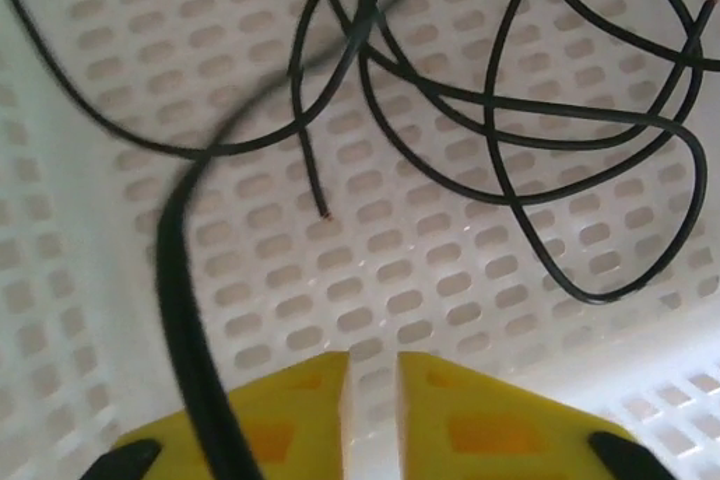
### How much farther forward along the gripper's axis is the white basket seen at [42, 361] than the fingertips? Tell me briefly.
Roughly 2.7 cm ahead of the tips.

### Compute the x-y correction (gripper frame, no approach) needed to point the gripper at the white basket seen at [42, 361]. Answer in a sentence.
You'd move 7.7 cm left and 2.3 cm down.

